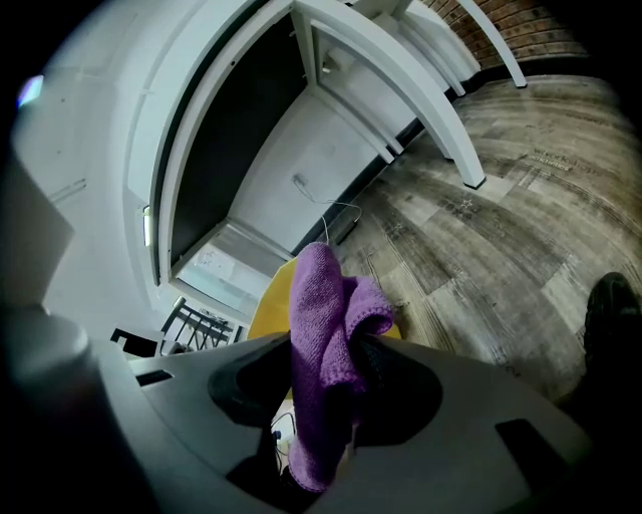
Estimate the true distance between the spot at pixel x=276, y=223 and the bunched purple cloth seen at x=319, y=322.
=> About 1197mm
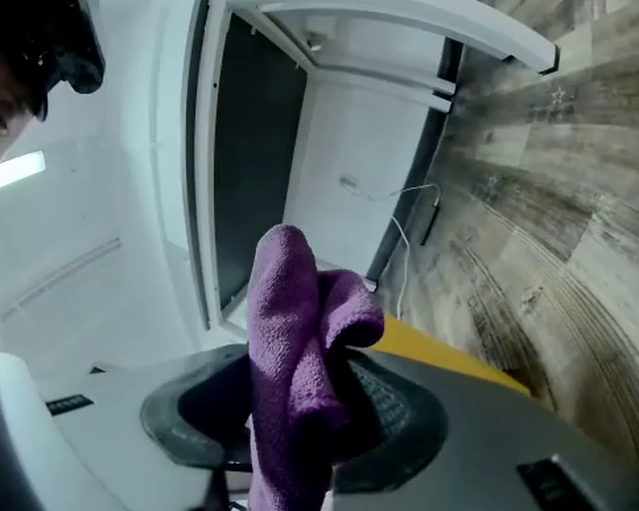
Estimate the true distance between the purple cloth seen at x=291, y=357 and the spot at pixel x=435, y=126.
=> About 1167mm
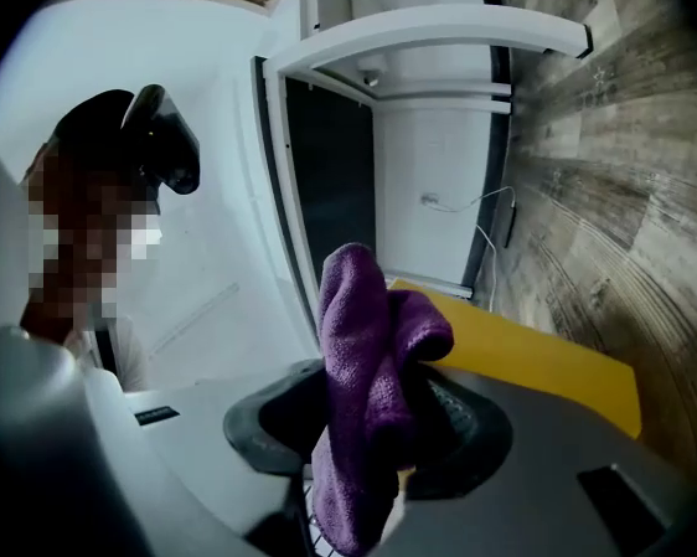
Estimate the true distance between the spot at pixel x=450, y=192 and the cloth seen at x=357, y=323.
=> About 1101mm
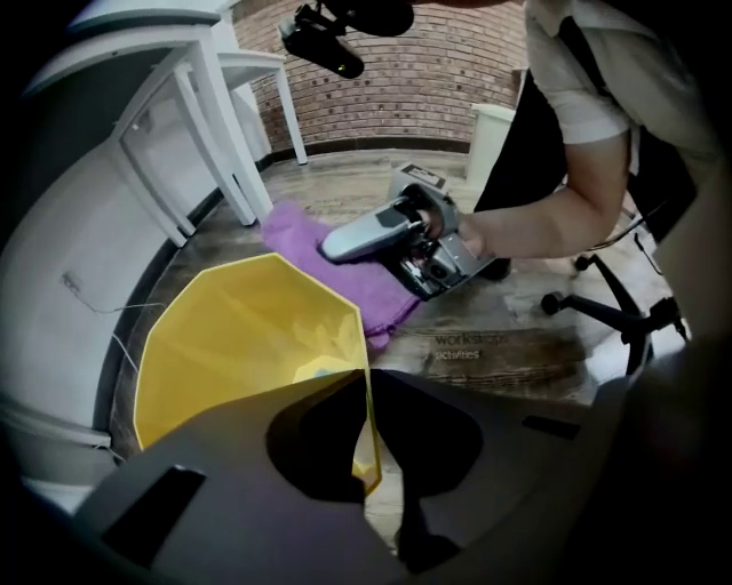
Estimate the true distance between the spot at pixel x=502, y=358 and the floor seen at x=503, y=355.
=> About 7mm
